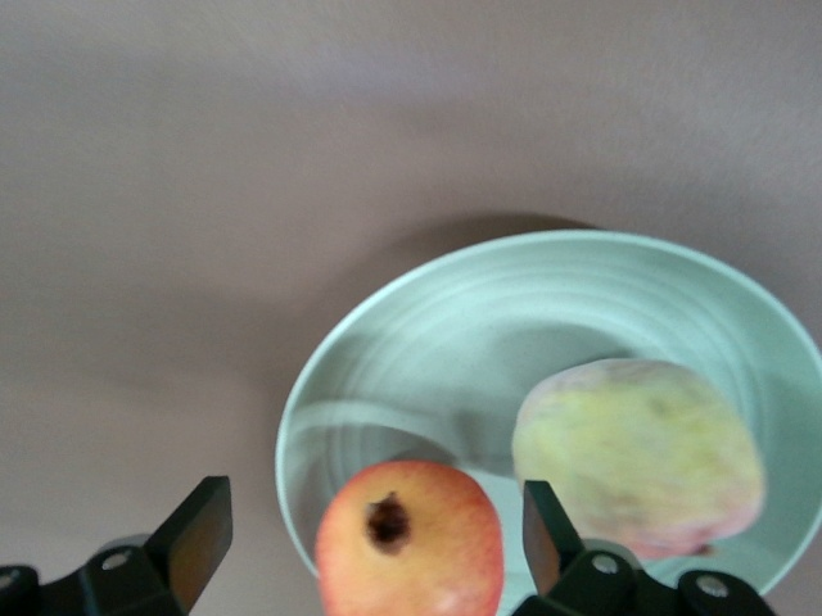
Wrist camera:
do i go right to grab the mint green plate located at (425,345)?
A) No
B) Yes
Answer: B
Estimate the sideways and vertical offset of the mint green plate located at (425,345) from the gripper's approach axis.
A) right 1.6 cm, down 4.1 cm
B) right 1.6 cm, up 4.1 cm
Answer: B
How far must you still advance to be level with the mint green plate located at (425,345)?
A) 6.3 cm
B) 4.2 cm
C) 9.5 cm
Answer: B
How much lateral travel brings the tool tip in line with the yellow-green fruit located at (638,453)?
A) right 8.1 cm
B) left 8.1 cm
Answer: A
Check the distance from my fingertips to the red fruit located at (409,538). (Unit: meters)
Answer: 0.018 m
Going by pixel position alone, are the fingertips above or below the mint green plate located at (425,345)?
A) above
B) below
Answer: B
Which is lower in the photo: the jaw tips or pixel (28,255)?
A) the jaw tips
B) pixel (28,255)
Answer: A
